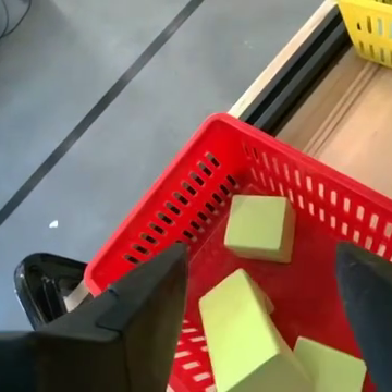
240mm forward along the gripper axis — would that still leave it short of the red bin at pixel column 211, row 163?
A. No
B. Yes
A. No

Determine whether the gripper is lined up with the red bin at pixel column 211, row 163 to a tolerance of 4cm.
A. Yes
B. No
A. Yes

